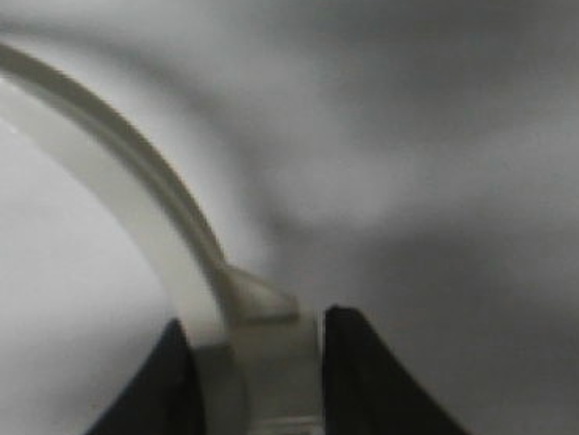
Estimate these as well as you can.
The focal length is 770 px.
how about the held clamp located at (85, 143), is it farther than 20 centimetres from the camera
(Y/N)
N
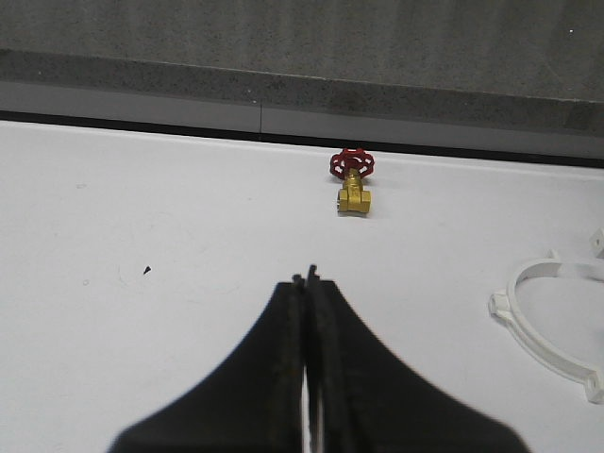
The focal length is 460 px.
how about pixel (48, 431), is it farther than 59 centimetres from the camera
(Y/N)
N
